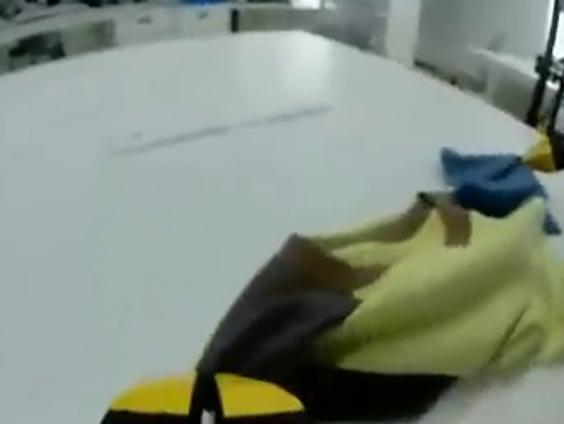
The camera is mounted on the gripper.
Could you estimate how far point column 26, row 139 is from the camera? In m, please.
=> 0.34 meters.
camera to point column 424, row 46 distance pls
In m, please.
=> Around 4.20 meters.
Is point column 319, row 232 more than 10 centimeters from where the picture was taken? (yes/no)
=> yes
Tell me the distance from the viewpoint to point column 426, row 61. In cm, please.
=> I'd estimate 426 centimeters.
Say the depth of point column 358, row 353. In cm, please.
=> That's 15 centimeters.
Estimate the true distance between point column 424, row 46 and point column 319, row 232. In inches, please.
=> Around 194 inches, point to point.
